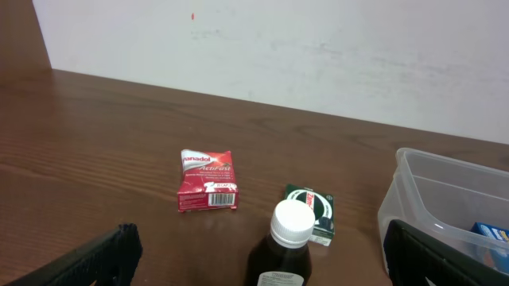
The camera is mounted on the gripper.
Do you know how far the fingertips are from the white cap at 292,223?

85 millimetres

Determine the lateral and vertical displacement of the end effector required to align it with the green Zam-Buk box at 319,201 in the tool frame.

right: 77 millimetres, down: 131 millimetres

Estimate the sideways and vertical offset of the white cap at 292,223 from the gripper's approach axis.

right: 25 millimetres, down: 53 millimetres

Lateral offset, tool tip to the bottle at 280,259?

right: 18 millimetres

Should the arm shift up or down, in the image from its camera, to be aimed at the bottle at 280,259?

down

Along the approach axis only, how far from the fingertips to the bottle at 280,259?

59 millimetres

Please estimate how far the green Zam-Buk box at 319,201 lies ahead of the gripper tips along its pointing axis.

183 millimetres

